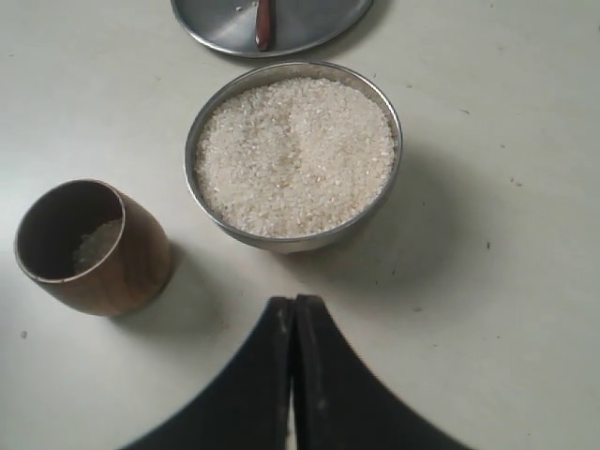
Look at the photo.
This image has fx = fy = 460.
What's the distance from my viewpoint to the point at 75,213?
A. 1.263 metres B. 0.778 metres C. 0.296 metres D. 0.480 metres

C

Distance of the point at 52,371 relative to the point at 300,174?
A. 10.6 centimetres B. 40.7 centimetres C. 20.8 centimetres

C

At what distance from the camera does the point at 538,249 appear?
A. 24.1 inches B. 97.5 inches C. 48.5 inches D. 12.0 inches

D

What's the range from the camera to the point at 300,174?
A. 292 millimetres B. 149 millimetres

A

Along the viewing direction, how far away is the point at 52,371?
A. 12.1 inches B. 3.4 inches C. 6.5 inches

A

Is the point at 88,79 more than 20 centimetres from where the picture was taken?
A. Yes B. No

A

